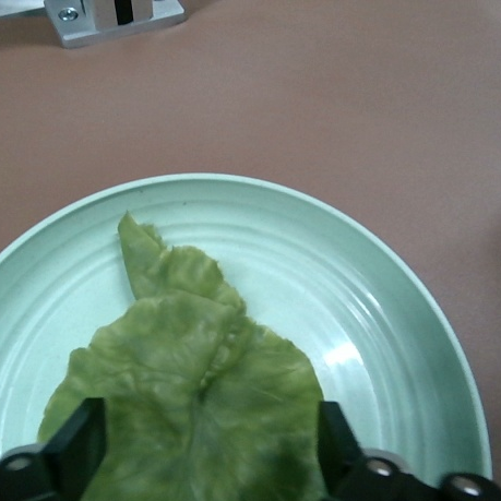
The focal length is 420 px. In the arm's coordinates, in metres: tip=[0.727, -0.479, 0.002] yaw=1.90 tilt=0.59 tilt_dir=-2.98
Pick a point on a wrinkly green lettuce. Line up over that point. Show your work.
Wrinkly green lettuce: pixel (191, 371)
Going straight down, the gripper lands at: (211, 426)
Gap right in the picture ≈ -0.008 m
Gap up in the picture ≈ 0.017 m
Picture right, in the arm's axes = (cos(yaw), sin(yaw)) = (cos(1.90), sin(1.90)) = (-0.323, 0.946)
Picture up, in the arm's axes = (-sin(yaw), cos(yaw)) = (-0.946, -0.323)
Move = gap right * picture right + gap up * picture up = -0.008 * (-0.323, 0.946) + 0.017 * (-0.946, -0.323) = (-0.013, -0.013) m
Target = tip + move = (0.727, -0.479) + (-0.013, -0.013) = (0.714, -0.492) m
Distance to move = sqrt((-0.013)^2 + (-0.013)^2) = 0.018 m
Already lined up (within 0.02 m)? 0.018 < 0.02, so yes
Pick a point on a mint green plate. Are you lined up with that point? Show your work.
Mint green plate: pixel (366, 317)
Going straight down, the gripper lands at: (211, 426)
Gap right in the picture ≈ 0.064 m
Gap up in the picture ≈ 0.042 m
Picture right, in the arm's axes = (cos(yaw), sin(yaw)) = (cos(1.90), sin(1.90)) = (-0.323, 0.946)
Picture up, in the arm's axes = (-sin(yaw), cos(yaw)) = (-0.946, -0.323)
Move = gap right * picture right + gap up * picture up = 0.064 * (-0.323, 0.946) + 0.042 * (-0.946, -0.323) = (-0.060, 0.047) m
Target = tip + move = (0.727, -0.479) + (-0.060, 0.047) = (0.667, -0.432) m
Distance to move = sqrt((-0.060)^2 + 0.047^2) = 0.076 m
Lined up (within 0.02 m)? 0.076 >= 0.02, so no
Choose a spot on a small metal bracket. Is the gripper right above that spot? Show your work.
Small metal bracket: pixel (112, 19)
Going straight down, the gripper lands at: (211, 426)
Gap right in the picture ≈ -0.065 m
Gap up in the picture ≈ 0.233 m
Picture right, in the arm's axes = (cos(yaw), sin(yaw)) = (cos(1.90), sin(1.90)) = (-0.323, 0.946)
Picture up, in the arm's axes = (-sin(yaw), cos(yaw)) = (-0.946, -0.323)
Move = gap right * picture right + gap up * picture up = -0.065 * (-0.323, 0.946) + 0.233 * (-0.946, -0.323) = (-0.199, -0.137) m
Target = tip + move = (0.727, -0.479) + (-0.199, -0.137) = (0.528, -0.616) m
Distance to move = sqrt((-0.199)^2 + (-0.137)^2) = 0.242 m
Lined up (within 0.02 m)? 0.242 >= 0.02, so no
